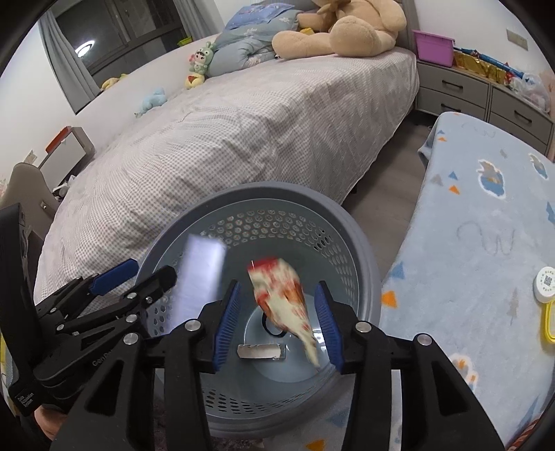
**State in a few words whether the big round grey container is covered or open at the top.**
Open at the top

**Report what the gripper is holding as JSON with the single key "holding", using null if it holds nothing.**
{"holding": null}

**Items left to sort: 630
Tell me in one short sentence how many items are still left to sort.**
There are 630 items left to sort.

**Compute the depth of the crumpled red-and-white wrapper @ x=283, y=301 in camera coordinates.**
It's roughly 18.2 cm from the lens.

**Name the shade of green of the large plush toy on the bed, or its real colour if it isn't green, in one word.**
Tan

